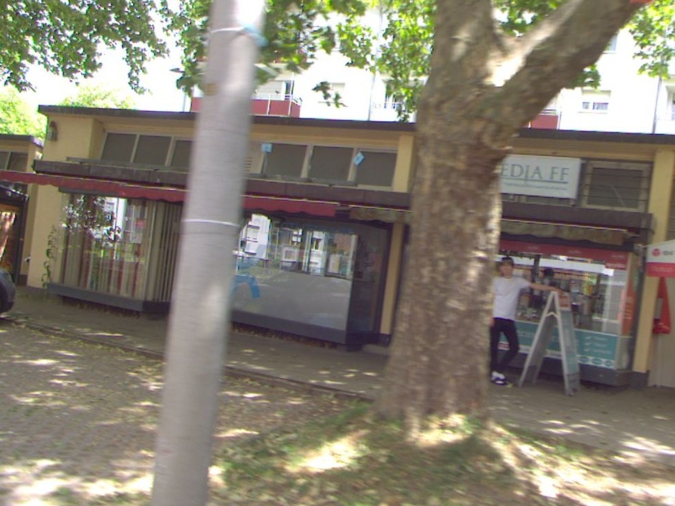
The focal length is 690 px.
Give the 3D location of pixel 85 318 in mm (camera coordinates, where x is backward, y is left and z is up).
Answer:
(-13802, 4789, -1233)

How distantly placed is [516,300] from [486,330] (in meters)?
4.66

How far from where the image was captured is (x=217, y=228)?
10.1ft

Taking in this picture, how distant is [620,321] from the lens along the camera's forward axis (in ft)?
31.6

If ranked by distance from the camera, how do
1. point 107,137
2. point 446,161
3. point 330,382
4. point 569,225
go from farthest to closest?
point 107,137 → point 569,225 → point 330,382 → point 446,161

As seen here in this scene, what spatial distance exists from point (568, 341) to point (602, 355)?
64 cm

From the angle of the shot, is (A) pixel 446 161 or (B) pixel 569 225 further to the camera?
(B) pixel 569 225

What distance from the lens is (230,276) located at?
315 cm

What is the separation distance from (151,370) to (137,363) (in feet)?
1.70

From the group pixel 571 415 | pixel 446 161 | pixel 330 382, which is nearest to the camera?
pixel 446 161

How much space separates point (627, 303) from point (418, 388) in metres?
5.92

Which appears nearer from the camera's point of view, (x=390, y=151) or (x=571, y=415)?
(x=571, y=415)

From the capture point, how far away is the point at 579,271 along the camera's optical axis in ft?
48.9

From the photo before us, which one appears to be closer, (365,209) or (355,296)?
(365,209)

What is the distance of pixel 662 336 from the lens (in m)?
11.0

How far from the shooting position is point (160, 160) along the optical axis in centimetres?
1565

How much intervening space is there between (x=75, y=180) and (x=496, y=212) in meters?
10.3

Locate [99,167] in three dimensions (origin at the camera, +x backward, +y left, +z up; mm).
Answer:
(-16310, 5271, 1812)

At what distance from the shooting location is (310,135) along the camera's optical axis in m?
13.8

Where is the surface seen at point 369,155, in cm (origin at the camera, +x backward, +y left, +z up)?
(-1335, -64, 179)

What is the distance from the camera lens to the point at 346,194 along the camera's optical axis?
11.8 meters

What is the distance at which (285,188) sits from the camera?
12.4m

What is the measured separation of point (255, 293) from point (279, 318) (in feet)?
2.56
